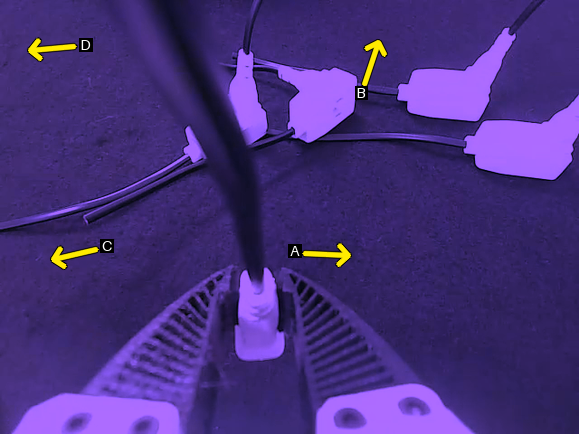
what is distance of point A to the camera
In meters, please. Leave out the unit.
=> 0.23
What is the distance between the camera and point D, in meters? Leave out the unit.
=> 0.34
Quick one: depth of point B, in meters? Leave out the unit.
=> 0.32
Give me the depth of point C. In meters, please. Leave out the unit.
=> 0.24
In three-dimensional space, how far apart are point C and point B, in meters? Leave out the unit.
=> 0.27
